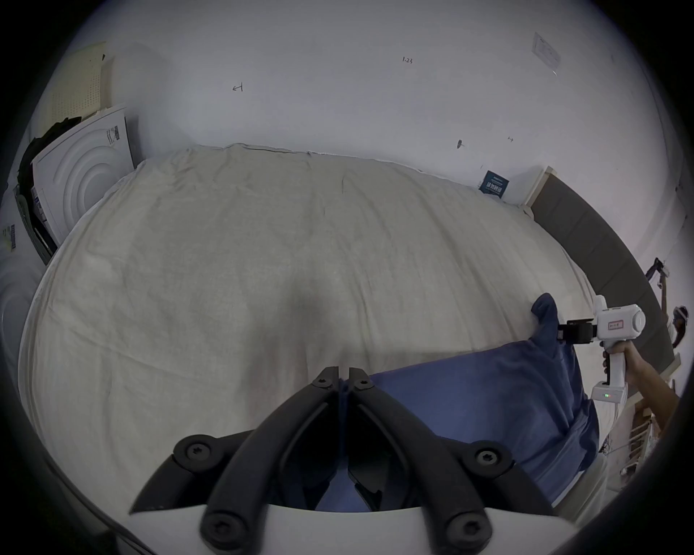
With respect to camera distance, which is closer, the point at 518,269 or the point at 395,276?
the point at 395,276

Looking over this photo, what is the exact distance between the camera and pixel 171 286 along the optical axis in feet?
0.720

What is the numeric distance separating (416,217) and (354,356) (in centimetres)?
36.3

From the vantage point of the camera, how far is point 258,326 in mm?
219

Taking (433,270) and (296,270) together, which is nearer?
(296,270)

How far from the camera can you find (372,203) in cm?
45.3

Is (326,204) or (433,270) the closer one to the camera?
(433,270)

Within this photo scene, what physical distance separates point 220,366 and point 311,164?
60.2cm

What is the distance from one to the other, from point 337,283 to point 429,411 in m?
0.195

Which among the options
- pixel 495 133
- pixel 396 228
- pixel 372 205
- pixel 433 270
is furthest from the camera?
pixel 495 133

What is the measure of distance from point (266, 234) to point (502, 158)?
115.6cm

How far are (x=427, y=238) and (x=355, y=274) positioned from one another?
0.201 meters

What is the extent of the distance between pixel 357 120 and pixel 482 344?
0.863 m

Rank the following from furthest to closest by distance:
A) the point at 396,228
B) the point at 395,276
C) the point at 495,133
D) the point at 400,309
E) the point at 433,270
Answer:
1. the point at 495,133
2. the point at 396,228
3. the point at 433,270
4. the point at 395,276
5. the point at 400,309

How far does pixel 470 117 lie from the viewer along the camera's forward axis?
2.022ft

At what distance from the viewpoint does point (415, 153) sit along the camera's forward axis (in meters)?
0.777

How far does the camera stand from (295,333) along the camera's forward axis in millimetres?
223

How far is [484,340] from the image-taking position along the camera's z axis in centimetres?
26.2

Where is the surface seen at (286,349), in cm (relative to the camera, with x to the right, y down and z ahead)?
(-6.6, 7.7, 20.9)

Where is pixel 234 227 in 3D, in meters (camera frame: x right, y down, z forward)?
(-0.195, -0.089, 0.316)

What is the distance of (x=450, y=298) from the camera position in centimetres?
30.3

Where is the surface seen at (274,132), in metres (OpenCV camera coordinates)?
(-0.304, -0.613, 0.688)

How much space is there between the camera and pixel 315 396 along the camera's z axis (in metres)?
0.078
